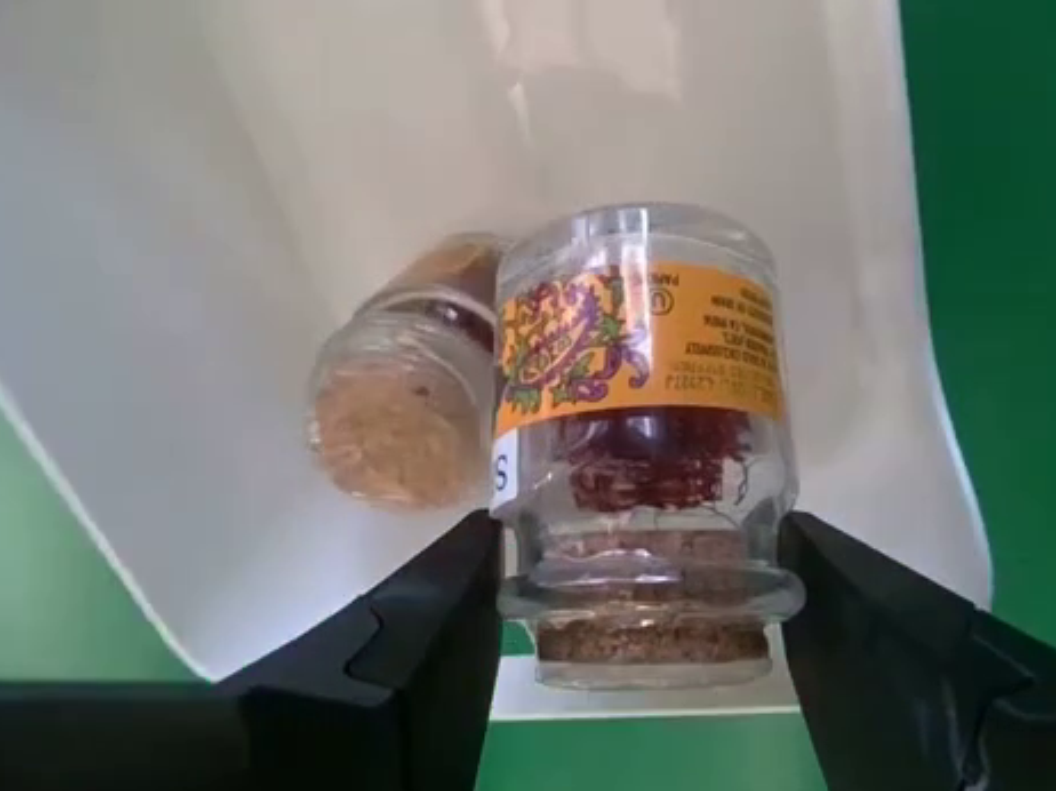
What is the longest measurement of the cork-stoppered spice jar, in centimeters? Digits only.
6.0
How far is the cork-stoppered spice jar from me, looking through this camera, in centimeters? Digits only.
8.7
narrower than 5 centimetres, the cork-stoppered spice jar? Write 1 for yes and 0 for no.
1
